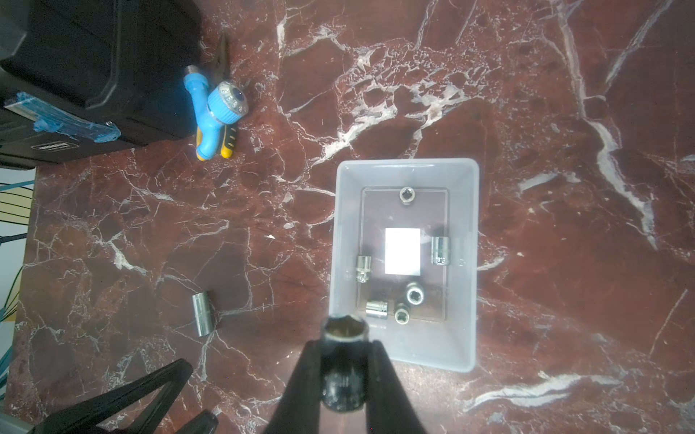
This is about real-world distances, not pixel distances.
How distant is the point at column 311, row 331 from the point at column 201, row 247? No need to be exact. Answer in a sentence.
The real-world distance between the point at column 201, row 247 and the point at column 311, row 331 is approximately 18 cm.
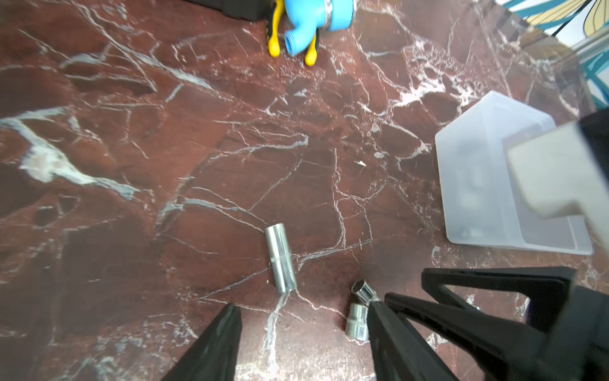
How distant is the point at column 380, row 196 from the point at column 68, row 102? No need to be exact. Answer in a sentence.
The real-world distance between the point at column 68, row 102 and the point at column 380, row 196 is approximately 27 cm.
